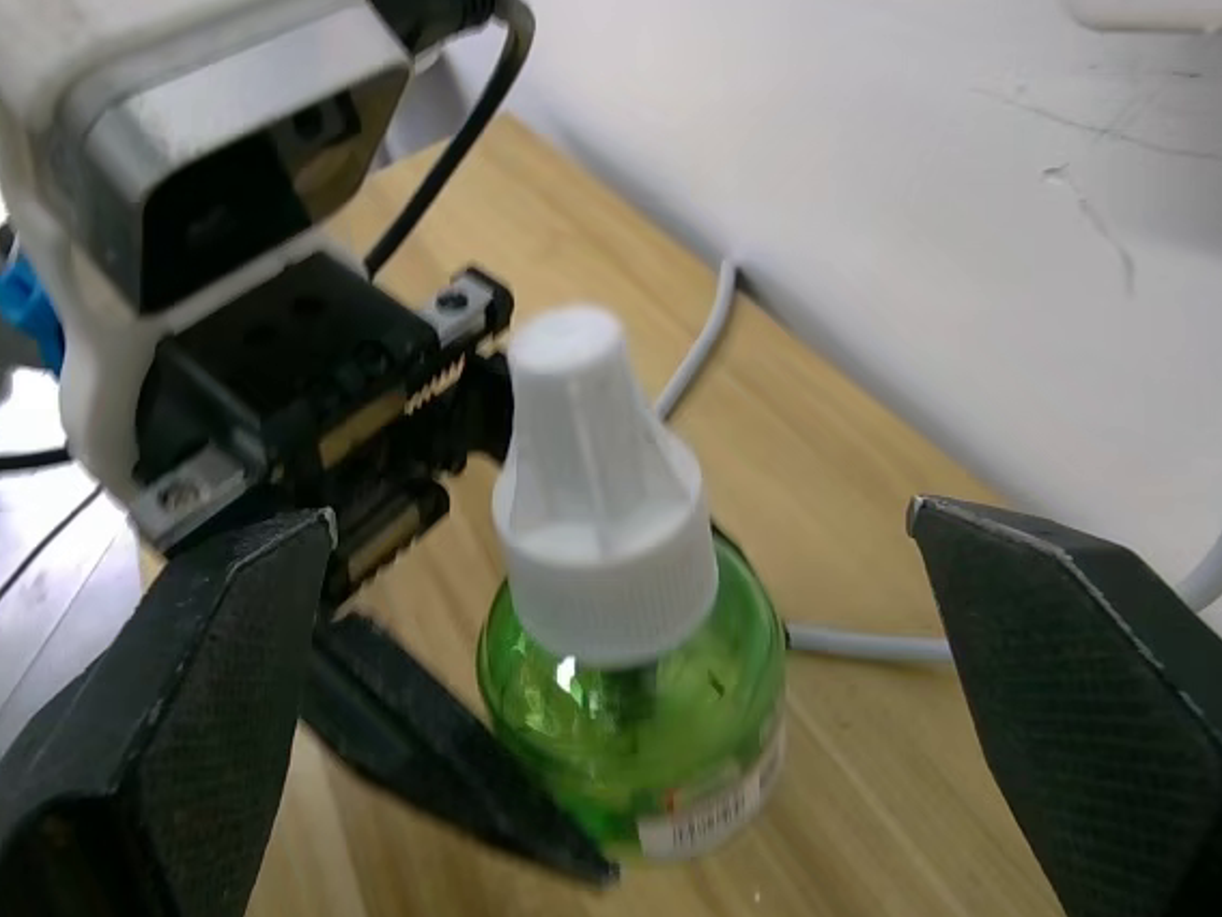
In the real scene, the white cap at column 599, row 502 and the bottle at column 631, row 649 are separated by 2.4cm, point to point.
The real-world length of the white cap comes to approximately 5.0cm.
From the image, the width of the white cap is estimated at 2.9cm.
